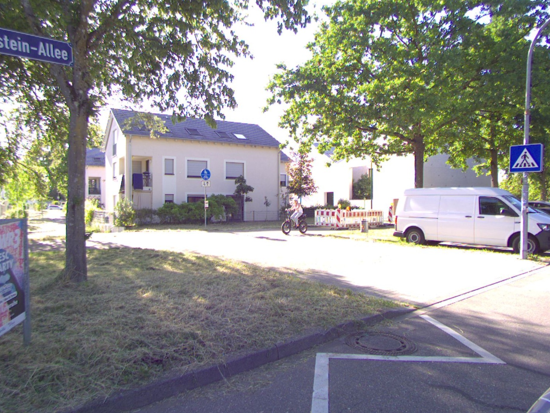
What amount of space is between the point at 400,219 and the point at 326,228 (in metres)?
7.22

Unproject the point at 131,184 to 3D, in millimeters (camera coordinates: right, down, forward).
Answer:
(-11406, -1658, 30104)

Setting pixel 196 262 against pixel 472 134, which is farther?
pixel 472 134

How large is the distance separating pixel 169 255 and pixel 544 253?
11212 mm

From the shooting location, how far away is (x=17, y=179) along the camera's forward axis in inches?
761

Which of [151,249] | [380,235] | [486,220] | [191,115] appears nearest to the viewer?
[191,115]

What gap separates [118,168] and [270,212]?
14396mm

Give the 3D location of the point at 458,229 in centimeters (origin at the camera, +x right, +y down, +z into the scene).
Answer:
(618, 76, 1399)

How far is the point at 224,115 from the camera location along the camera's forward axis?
7493 millimetres

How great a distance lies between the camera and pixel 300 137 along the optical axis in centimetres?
2231

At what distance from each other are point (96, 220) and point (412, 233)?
84.8 ft

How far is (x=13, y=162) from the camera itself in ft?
56.7

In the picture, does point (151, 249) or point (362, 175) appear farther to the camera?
point (362, 175)

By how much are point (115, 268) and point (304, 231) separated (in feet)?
41.2

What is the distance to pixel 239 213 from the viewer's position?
35.9m

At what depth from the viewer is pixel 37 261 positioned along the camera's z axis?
8685mm

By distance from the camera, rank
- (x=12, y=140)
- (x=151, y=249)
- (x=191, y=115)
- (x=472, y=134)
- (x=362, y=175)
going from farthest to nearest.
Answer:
(x=362, y=175) → (x=472, y=134) → (x=12, y=140) → (x=151, y=249) → (x=191, y=115)

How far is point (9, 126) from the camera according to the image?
59.7ft

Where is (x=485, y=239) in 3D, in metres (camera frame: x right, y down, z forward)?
(6.76, 1.02, 13.41)

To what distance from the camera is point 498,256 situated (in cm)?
1166

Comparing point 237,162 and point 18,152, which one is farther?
point 237,162

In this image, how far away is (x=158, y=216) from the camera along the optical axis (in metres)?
31.4

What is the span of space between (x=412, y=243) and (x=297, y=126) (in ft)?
28.3
